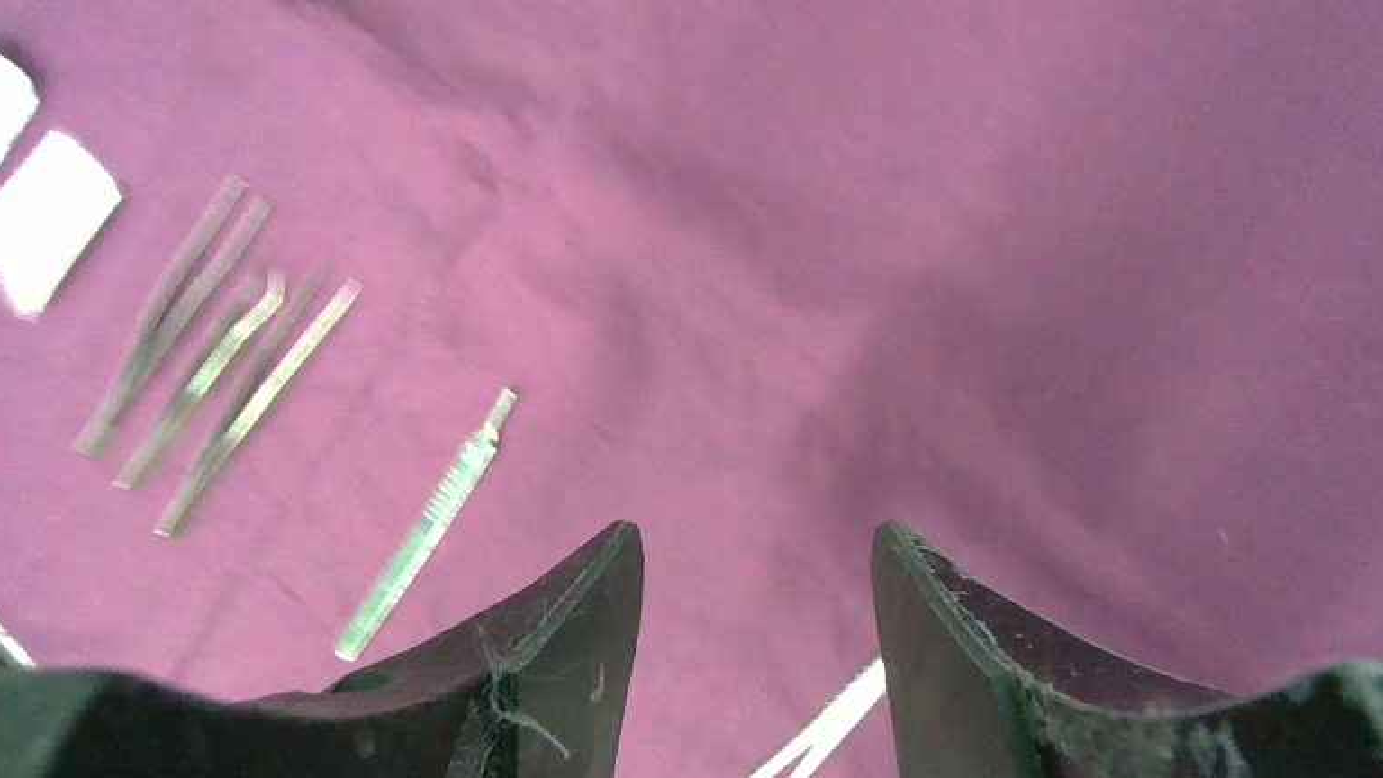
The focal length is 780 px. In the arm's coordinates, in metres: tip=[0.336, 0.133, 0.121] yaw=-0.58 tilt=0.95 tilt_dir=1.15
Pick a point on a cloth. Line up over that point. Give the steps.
Cloth: pixel (1025, 274)
Where the gripper would land: (835, 515)
Gap right in the image ≈ 0.063 m
Gap up in the image ≈ 0.077 m
Image right, in the arm's axes = (cos(yaw), sin(yaw)) = (cos(-0.58), sin(-0.58)) = (0.836, -0.548)
Image up, in the arm's axes = (-sin(yaw), cos(yaw)) = (0.548, 0.836)
Move = gap right × image right + gap up × image up = 0.063 × (0.836, -0.548) + 0.077 × (0.548, 0.836) = (0.095, 0.030) m
New position = tip + move = (0.336, 0.133) + (0.095, 0.030) = (0.431, 0.163) m
Length of the move = √(0.095² + 0.030²) = 0.100 m
Lined up to begin with (within 0.02 m)? 0.100 ≥ 0.02, so no
